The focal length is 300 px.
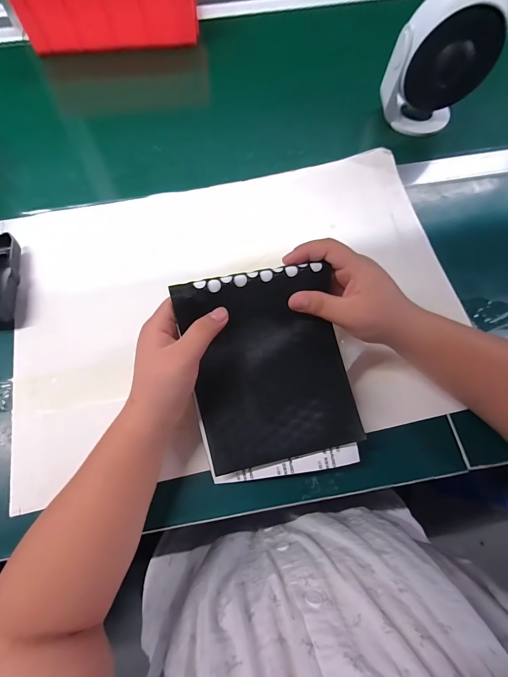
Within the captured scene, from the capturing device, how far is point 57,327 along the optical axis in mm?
335

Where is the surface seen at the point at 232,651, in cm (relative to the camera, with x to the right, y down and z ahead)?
(-1.5, 21.4, 19.0)

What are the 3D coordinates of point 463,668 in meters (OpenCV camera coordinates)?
(0.111, 0.176, 0.153)

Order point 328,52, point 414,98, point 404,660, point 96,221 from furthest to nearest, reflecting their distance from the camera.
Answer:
point 328,52, point 414,98, point 96,221, point 404,660

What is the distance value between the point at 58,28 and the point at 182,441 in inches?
25.93

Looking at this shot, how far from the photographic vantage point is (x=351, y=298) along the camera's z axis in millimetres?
253

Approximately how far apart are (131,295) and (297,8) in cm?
63.4

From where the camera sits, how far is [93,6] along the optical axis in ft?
1.561

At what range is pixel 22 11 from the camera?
18.55 inches

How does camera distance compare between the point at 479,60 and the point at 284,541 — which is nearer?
the point at 284,541

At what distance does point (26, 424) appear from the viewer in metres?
0.285

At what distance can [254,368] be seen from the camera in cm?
26.7

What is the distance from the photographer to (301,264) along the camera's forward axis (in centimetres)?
25.8

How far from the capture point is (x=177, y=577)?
0.364m

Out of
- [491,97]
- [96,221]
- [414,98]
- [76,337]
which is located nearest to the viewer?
[76,337]

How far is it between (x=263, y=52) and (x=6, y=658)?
917 millimetres

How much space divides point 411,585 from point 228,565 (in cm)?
16.4

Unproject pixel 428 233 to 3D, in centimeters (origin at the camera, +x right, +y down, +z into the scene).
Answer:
(21.4, -12.7, 39.4)

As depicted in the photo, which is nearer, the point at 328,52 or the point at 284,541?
the point at 284,541

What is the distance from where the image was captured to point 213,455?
0.256 metres

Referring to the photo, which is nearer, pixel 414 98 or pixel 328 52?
pixel 414 98

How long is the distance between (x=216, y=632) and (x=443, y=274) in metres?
0.417

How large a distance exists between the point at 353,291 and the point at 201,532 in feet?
1.186
